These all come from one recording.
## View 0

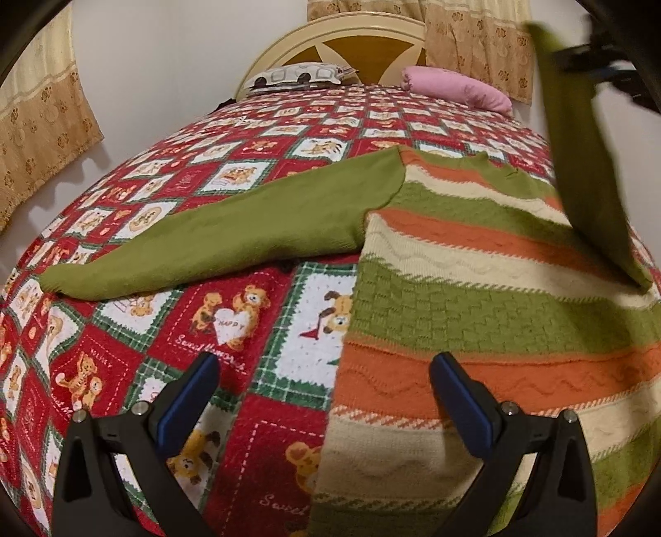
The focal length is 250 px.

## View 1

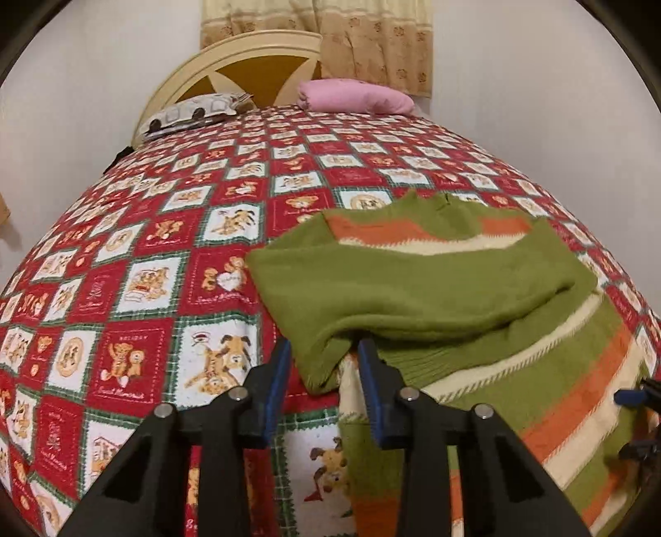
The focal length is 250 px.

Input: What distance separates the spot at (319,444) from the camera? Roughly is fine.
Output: approximately 14 centimetres
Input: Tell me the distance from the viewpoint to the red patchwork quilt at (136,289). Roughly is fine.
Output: approximately 23 centimetres
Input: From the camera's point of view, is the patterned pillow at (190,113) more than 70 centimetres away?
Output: yes
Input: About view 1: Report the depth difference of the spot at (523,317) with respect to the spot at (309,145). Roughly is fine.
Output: approximately -38 centimetres
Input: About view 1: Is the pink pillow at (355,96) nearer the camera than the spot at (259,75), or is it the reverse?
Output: the pink pillow at (355,96)
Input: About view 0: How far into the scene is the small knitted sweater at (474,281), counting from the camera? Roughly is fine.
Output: approximately 15 centimetres
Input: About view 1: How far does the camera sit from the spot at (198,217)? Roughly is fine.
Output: approximately 32 centimetres
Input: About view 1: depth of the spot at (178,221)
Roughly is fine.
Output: approximately 32 centimetres
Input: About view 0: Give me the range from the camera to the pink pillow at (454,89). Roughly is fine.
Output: approximately 75 centimetres
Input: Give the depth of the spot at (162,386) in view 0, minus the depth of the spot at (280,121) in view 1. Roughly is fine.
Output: -70 centimetres
